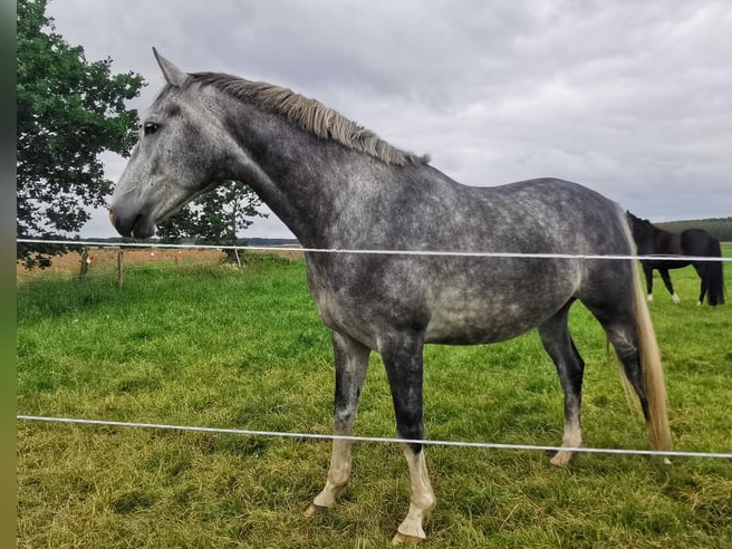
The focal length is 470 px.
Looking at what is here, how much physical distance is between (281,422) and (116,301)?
1622 millimetres

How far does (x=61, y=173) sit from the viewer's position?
3328 millimetres

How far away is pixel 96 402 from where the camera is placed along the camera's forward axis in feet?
11.9

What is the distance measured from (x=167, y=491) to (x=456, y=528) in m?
1.68

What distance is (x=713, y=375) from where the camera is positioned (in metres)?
3.46

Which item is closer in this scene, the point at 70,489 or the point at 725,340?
the point at 70,489

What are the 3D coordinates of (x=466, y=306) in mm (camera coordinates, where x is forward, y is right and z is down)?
(2398, 523, 163)

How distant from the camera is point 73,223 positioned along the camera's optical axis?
10.7 ft

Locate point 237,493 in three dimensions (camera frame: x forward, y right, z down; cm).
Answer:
(279, -75, 128)

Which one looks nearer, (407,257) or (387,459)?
(407,257)

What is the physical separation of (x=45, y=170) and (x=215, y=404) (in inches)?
80.7

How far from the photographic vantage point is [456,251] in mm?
2322

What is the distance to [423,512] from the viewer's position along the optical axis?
2.35m

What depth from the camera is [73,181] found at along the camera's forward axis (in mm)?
3304

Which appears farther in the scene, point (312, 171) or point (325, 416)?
point (325, 416)

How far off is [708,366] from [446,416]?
6.77 feet

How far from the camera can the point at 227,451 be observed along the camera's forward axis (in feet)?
10.6

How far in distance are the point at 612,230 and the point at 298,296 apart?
7.52 ft

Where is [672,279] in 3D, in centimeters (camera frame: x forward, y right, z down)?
(341, 230, 4)

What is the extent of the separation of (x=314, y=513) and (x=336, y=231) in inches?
61.4

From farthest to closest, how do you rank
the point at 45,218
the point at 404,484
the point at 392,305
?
the point at 45,218 → the point at 404,484 → the point at 392,305

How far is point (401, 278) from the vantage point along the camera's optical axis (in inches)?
87.8

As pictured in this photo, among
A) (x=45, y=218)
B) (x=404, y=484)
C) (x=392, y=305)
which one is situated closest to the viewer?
(x=392, y=305)
